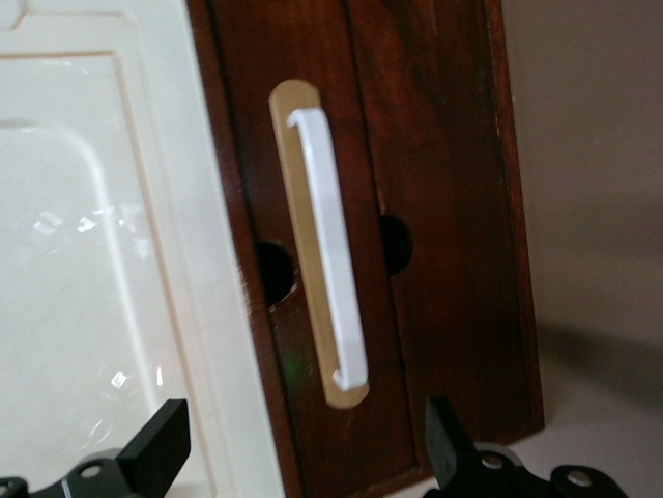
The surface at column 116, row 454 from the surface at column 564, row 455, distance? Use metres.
0.314 m

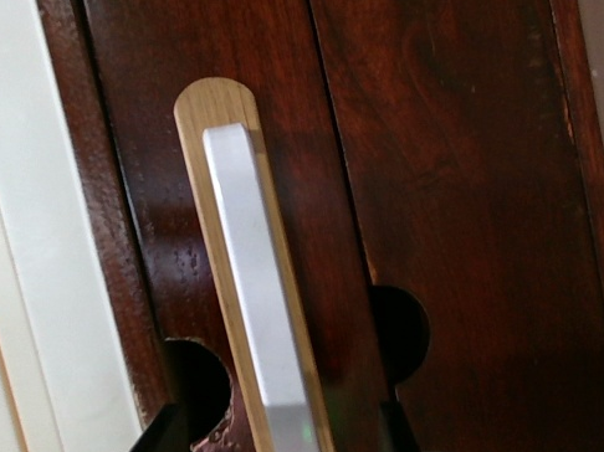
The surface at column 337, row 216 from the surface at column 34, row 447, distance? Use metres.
0.138 m

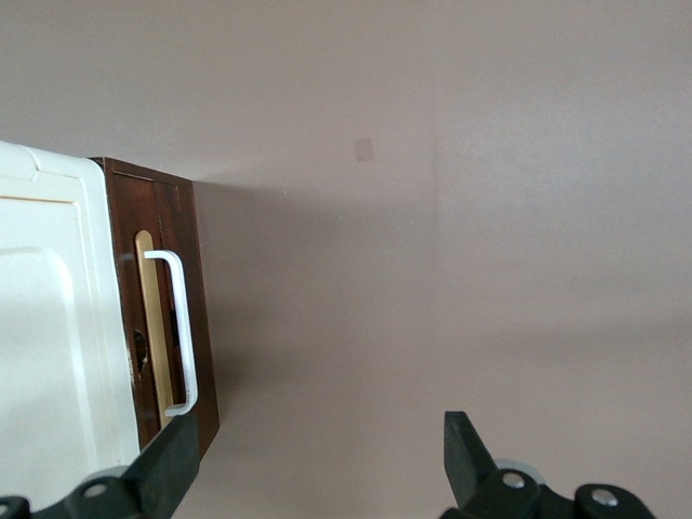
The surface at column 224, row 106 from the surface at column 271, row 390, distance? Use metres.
0.389 m

